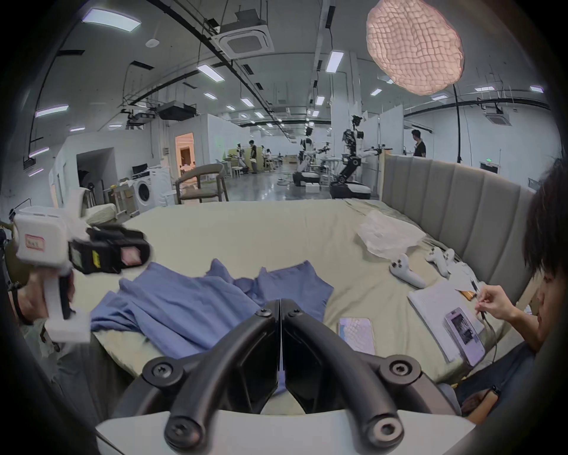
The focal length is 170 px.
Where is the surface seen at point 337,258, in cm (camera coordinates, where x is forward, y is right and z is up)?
(51.8, 17.3, -9.7)

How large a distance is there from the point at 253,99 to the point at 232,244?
28.062 feet

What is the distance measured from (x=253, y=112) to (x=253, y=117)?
272 mm

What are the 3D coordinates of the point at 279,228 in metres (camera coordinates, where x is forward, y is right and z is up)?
(0.742, -0.020, -0.003)

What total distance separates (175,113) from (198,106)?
155.3 cm

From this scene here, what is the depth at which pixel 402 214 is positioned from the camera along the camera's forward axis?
2.726 feet

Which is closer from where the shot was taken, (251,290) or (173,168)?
(251,290)

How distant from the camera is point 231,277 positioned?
44.8 cm

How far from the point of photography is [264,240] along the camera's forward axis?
64.3 centimetres

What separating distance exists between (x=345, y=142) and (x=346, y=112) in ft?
12.482

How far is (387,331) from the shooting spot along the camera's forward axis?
26.3 cm

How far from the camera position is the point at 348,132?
234.1 cm

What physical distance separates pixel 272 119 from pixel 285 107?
3.183ft

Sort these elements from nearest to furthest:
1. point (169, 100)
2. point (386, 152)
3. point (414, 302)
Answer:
point (414, 302), point (386, 152), point (169, 100)

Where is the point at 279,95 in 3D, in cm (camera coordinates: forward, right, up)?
(659.4, -22.7, 647.5)

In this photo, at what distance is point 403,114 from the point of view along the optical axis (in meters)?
1.813

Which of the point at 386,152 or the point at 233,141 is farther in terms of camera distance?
the point at 233,141

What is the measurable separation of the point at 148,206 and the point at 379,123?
4.836m

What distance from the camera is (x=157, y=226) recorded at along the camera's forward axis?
2.661 ft

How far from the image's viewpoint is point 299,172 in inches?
163.40

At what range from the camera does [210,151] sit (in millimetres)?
6454

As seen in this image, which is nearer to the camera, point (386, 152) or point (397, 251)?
point (397, 251)

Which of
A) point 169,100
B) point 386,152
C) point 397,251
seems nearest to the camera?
point 397,251
